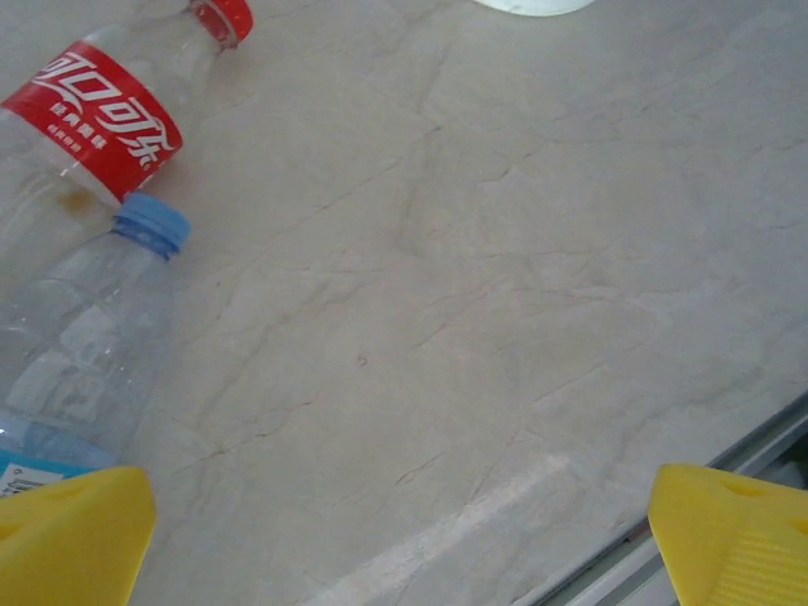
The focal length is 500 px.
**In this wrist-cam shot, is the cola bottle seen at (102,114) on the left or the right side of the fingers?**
left

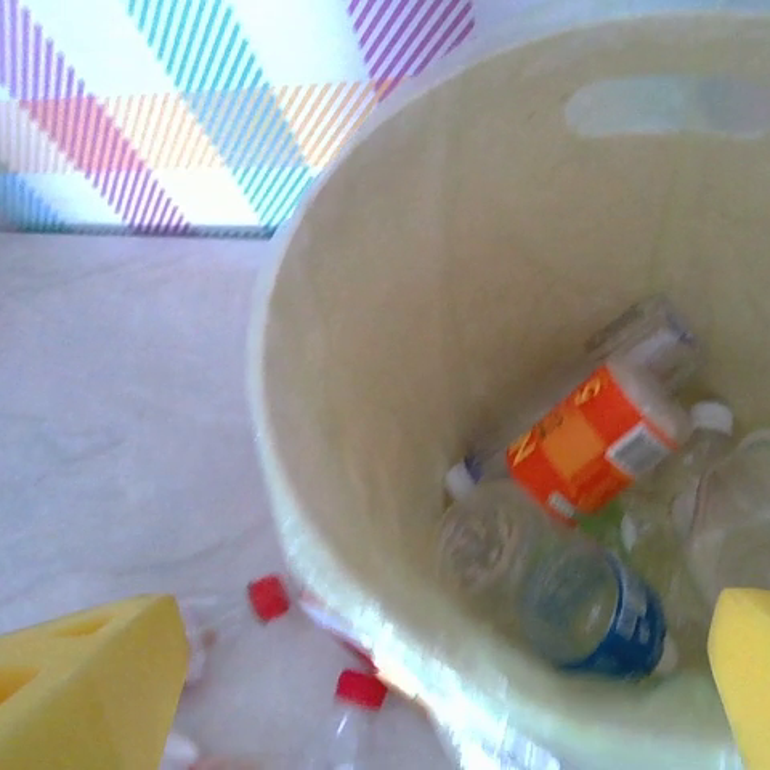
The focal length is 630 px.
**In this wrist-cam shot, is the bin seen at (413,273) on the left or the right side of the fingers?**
left

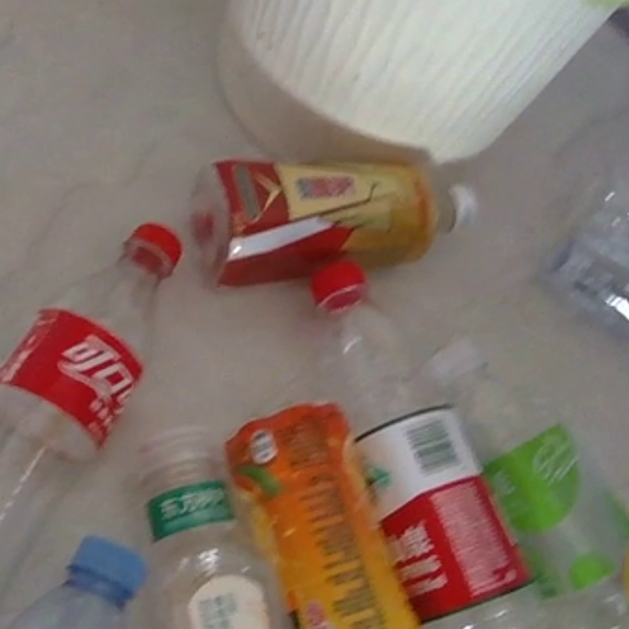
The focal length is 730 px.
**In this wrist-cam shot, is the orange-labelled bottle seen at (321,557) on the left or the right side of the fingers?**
right

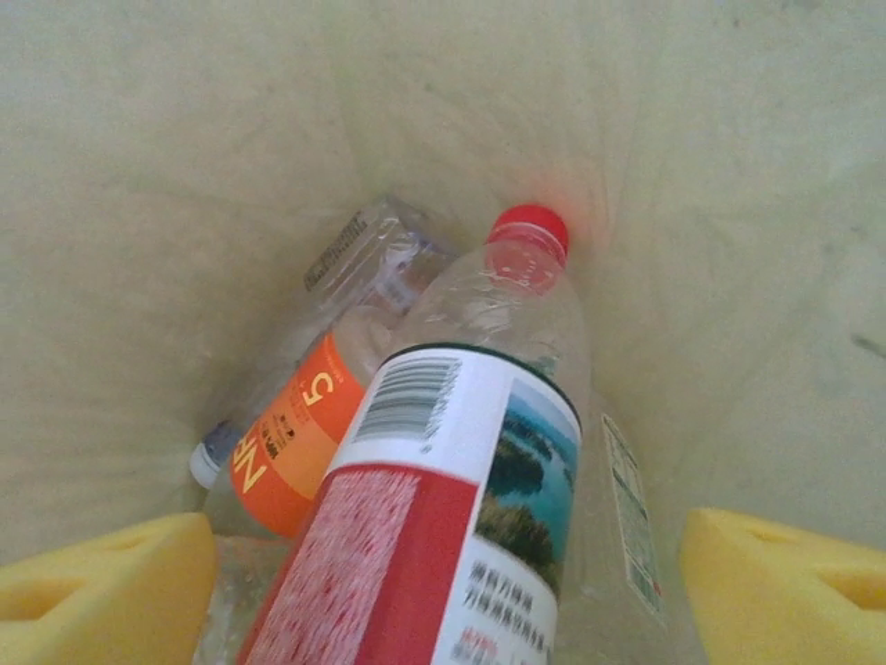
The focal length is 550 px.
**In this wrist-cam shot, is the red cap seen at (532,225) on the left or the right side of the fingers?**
right

